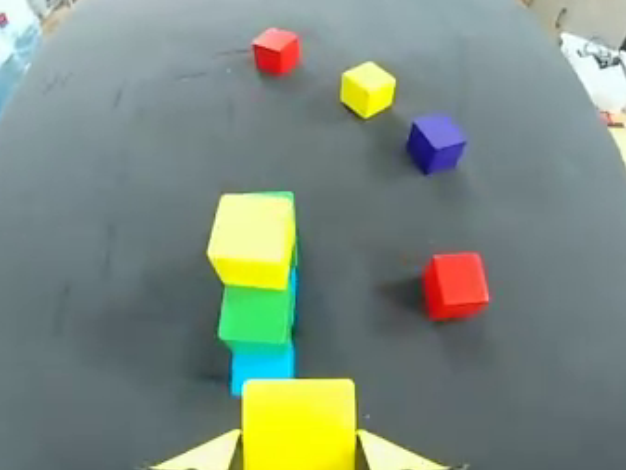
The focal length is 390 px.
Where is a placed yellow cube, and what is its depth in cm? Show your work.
Location: (249, 251)
Edges: (210, 235), (291, 244)
Size in pixels = √((291 − 210)² + (244 − 235)²) = 81 px
True size ≈ 3.4 cm
Distance from the camera = focal length × true size ÷ size in pixels = 390 × 3.4 ÷ 81 = 16.4 cm
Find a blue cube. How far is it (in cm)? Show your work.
Location: (253, 363)
Edges: (231, 371), (294, 367)
Size in pixels = √((294 − 231)² + (371 − 367)²) = 63 px
True size ≈ 3.2 cm
Distance from the camera = focal length × true size ÷ size in pixels = 390 × 3.2 ÷ 63 = 19.8 cm
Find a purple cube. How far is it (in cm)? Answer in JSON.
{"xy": [435, 140], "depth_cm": 24.6}
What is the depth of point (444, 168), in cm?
26.9
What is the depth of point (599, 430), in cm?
19.8
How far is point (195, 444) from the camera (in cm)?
21.2
